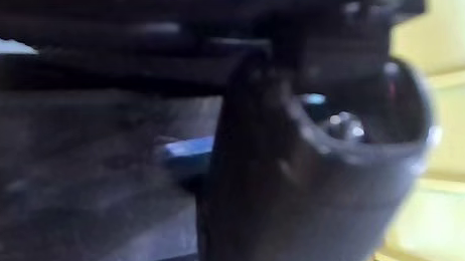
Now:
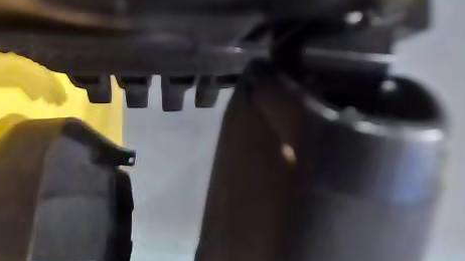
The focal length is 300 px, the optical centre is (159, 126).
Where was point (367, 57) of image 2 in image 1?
moved
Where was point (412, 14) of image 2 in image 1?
on the gripper
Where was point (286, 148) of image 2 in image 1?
on the gripper
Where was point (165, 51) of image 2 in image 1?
on the gripper
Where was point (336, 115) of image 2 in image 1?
on the gripper
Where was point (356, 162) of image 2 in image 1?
on the gripper
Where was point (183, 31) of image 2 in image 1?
on the gripper
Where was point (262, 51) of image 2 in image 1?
on the gripper
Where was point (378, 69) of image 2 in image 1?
on the gripper
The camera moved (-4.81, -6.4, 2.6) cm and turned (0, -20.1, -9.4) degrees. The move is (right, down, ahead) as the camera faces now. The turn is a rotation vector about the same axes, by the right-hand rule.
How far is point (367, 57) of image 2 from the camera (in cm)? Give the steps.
Match in image 1: it moved, so can't triangulate
Depth ≈ 5.2 cm
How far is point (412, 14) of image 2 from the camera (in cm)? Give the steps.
Match in image 1: it moves with the camera, so can't triangulate
Depth ≈ 5.1 cm
